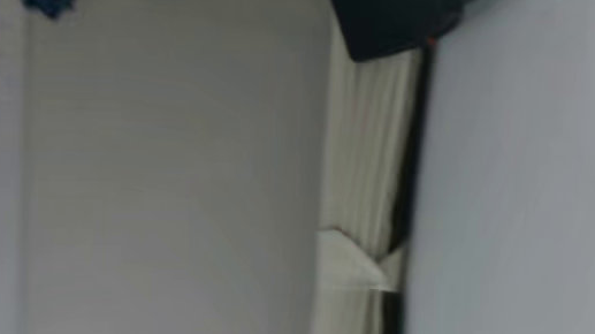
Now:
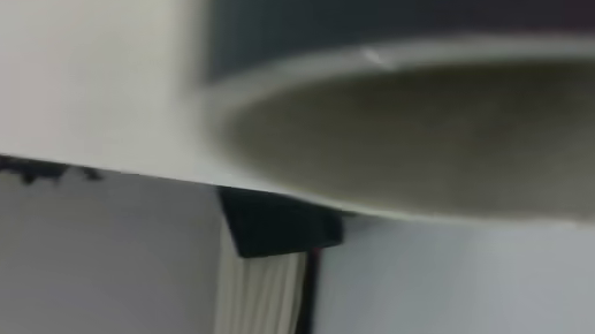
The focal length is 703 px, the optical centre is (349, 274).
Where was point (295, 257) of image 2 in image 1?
[408, 56]
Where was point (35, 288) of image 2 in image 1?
[155, 92]
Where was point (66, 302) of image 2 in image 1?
[184, 107]
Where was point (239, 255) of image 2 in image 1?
[350, 56]
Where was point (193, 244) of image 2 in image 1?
[304, 51]
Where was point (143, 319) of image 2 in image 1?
[256, 127]
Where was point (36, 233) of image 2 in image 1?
[154, 35]
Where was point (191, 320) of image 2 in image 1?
[302, 130]
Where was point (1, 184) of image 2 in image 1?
out of view
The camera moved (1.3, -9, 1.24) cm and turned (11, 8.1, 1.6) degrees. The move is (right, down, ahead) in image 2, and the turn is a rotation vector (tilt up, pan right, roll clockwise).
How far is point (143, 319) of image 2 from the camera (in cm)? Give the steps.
Same point in image 1: (256, 127)
Lens distortion: small
With the camera's turn undone = (256, 127) rotated by (-11, -8.1, -1.6) degrees = (153, 266)
Parallax in y = 266 - 319 = -53 px
Pixels from centre = 266 - 274 = -8 px
Depth = (focal length * move down - pixels from centre * move ahead) / parallax = (703 * (-9) - (-8) * 1.24) / (-53) = (-6327 - (-9.92)) / (-53) = -6317.08 / (-53) = 119.2 cm
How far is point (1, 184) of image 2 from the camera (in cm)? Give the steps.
Same point in image 1: out of view, so can't triangulate
Depth by eye ≈ 115.1 cm
